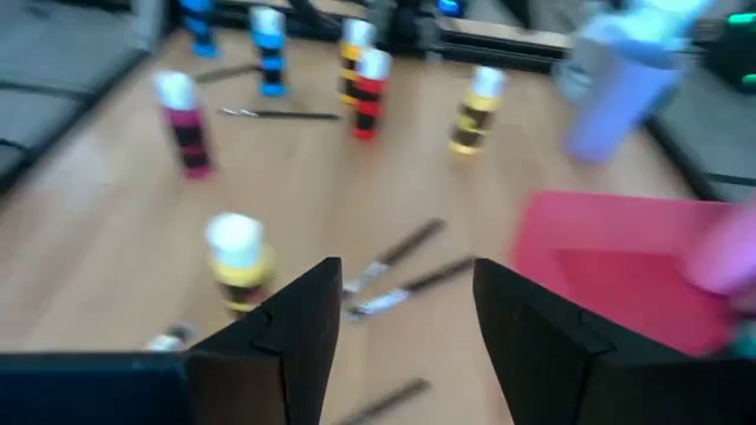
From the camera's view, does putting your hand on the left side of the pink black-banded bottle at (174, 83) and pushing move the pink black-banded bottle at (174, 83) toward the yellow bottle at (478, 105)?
Yes
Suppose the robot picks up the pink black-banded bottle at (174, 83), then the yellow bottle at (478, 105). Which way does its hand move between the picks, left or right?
Right
